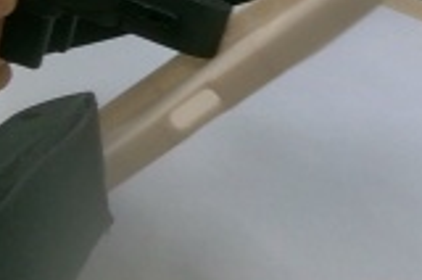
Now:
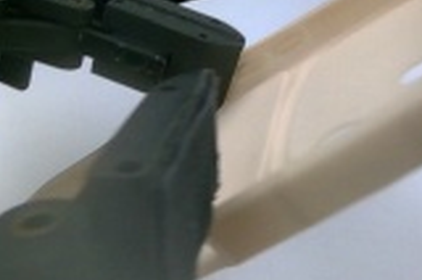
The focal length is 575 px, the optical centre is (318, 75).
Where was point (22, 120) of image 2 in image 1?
hidden
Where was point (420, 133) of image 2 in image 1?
moved
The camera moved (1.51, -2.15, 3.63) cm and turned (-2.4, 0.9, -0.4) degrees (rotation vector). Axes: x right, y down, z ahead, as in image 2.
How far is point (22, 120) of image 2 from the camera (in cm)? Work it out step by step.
Same point in image 1: hidden, so can't triangulate
Depth ≈ 39.0 cm
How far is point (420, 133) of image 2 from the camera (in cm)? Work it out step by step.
Same point in image 1: it moved, so can't triangulate
Depth ≈ 9.1 cm
